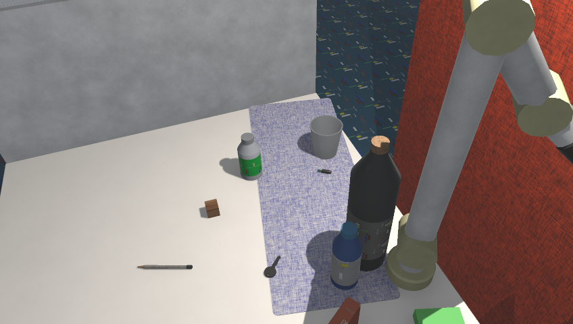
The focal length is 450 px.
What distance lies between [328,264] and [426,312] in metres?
0.211

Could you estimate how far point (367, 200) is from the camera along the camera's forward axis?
0.772 meters

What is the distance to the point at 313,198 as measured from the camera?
3.487 ft

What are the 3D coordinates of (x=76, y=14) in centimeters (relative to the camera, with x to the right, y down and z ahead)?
(-48.9, -34.4, 104.2)

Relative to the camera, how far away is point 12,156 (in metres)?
1.221

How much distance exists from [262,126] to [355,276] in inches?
22.01

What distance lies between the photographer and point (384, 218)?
80.3 centimetres

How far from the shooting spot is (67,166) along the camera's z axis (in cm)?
117.7

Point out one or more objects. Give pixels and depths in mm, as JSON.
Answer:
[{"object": "block", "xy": [212, 208], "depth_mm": 1015}, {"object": "bottle", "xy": [374, 201], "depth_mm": 768}, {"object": "cup", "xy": [326, 142], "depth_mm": 1111}]

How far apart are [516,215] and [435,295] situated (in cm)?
42.5

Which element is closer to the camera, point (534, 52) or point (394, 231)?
point (534, 52)

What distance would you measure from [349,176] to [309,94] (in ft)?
1.340

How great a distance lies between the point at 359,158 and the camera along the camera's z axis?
1161mm

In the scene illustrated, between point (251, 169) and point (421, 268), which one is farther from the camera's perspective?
point (251, 169)

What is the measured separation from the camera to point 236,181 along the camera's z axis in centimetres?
111.4

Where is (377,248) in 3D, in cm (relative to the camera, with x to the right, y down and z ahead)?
(17.5, 16.6, 86.2)

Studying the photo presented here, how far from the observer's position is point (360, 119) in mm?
2442

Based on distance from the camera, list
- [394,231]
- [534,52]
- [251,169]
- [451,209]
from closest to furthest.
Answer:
[534,52], [394,231], [251,169], [451,209]
